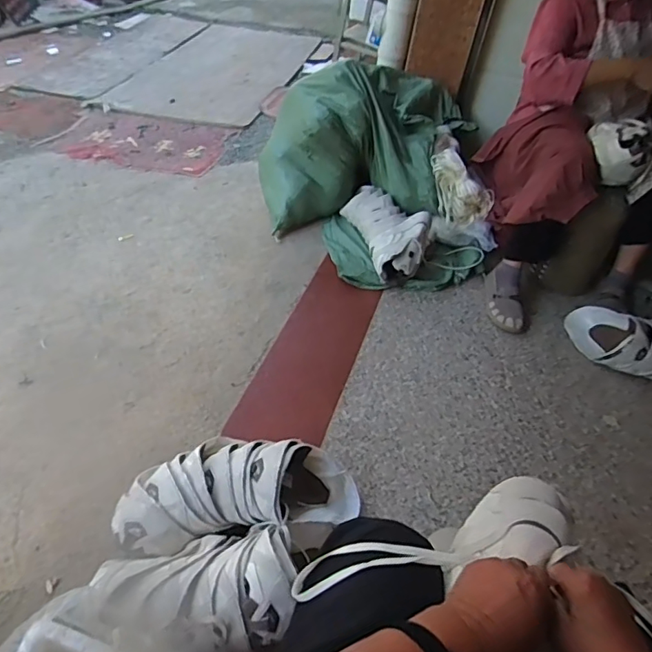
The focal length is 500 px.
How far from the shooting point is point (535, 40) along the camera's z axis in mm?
1521

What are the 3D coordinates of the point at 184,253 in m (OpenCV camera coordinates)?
(-0.473, -0.241, 1.635)

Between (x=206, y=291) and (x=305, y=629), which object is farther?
(x=206, y=291)

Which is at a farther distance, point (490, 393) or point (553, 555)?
point (490, 393)

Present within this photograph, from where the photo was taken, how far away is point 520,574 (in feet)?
1.500

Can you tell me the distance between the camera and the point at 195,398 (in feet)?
3.867

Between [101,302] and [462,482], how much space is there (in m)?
1.088

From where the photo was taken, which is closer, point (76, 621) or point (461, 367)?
point (76, 621)

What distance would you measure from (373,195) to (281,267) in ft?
1.328

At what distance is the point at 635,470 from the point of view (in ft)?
3.860

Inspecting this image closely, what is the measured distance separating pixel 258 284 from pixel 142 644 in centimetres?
98.0

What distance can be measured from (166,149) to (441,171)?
135.5cm

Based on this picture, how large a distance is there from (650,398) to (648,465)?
19.4cm

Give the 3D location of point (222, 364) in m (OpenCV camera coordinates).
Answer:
(-0.262, 0.096, 1.259)

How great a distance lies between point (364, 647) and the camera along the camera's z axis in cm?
39.0

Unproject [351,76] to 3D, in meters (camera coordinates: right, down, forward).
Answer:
(0.080, -0.798, 1.563)

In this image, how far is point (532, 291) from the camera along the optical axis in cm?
153.1

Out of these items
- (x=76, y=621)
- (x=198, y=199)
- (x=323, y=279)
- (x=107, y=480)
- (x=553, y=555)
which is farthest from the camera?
(x=198, y=199)

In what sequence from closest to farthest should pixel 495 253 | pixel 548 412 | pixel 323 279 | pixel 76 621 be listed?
pixel 76 621 → pixel 548 412 → pixel 323 279 → pixel 495 253

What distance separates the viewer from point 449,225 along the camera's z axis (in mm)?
1622

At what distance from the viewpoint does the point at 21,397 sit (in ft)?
3.906

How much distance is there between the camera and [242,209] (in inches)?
70.68

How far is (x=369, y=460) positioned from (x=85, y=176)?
174.5 centimetres
